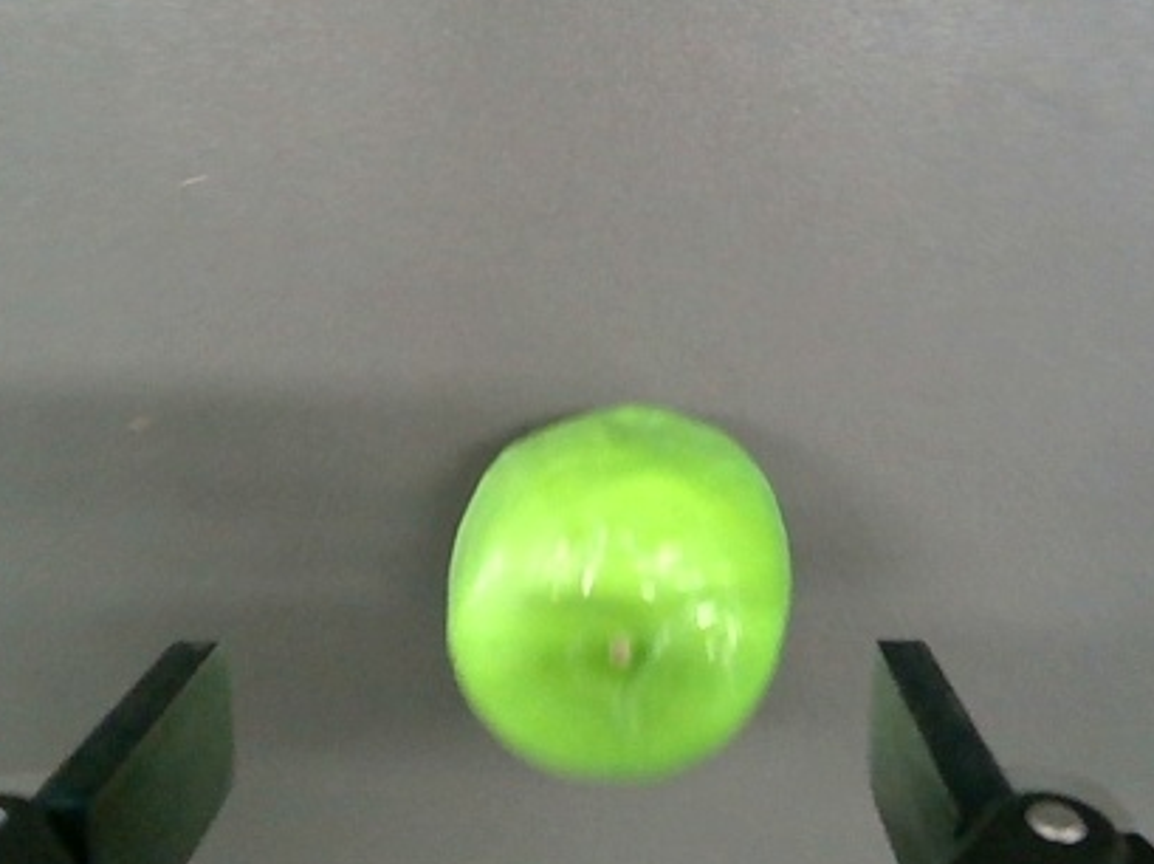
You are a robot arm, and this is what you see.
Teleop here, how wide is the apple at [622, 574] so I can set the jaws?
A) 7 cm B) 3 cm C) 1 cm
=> A
